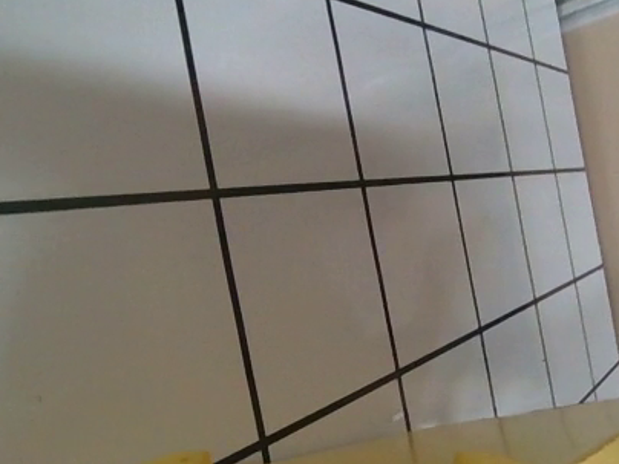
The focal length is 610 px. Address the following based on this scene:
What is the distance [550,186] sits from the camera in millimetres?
530

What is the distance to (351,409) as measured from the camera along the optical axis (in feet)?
0.918

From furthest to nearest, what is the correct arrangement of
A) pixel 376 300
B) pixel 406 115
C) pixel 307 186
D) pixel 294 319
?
pixel 406 115 → pixel 376 300 → pixel 307 186 → pixel 294 319

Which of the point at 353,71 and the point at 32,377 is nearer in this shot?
the point at 32,377

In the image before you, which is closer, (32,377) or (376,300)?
(32,377)

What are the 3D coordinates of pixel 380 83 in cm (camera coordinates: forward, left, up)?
(34.4, -4.0, 8.3)

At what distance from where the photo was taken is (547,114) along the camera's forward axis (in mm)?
551

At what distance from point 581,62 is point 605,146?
0.307ft

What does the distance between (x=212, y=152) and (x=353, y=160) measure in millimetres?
93

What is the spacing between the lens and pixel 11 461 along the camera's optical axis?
0.167m

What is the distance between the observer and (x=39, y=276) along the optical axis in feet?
0.599

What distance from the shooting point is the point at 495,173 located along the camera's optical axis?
44.3 centimetres

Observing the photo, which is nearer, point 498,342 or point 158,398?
point 158,398

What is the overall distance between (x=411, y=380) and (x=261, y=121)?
0.158m

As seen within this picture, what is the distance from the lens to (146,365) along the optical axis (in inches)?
8.02

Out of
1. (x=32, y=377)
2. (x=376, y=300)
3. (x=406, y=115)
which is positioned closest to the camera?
(x=32, y=377)

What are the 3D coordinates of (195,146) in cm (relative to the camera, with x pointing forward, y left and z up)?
(23.6, 4.4, 3.3)

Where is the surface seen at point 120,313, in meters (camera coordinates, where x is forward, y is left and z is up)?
(0.200, 0.062, -0.027)

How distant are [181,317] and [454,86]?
0.276 meters

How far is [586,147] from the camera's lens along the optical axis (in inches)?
25.43

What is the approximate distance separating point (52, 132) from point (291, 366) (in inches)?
5.15

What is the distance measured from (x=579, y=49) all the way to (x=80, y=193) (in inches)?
23.74

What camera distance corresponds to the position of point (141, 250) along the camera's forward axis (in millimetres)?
210
